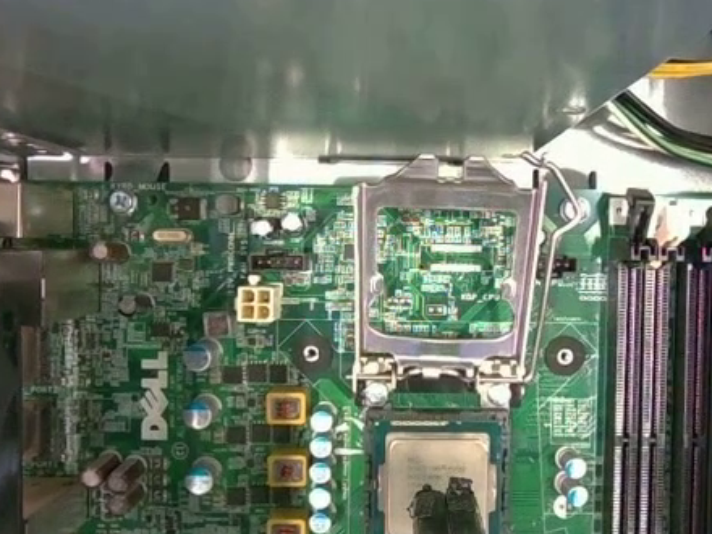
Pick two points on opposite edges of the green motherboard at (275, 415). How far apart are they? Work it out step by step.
Real span ≈ 16.8 cm
Edges: (39, 411), (607, 422)
Span in the image = sqrt((607 - 39)^2 + (422 - 411)^2) = 568 px
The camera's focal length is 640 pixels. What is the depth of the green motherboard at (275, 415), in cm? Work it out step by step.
Depth = focal length * real span / span in the image = 640 * 16.8 / 568 = 18.9 cm
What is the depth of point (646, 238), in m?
0.180
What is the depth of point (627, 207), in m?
0.190
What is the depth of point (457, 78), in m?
0.102
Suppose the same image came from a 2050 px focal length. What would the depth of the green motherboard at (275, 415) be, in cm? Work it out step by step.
Depth = focal length * real span / span in the image = 2050 * 16.8 / 568 = 60.6 cm
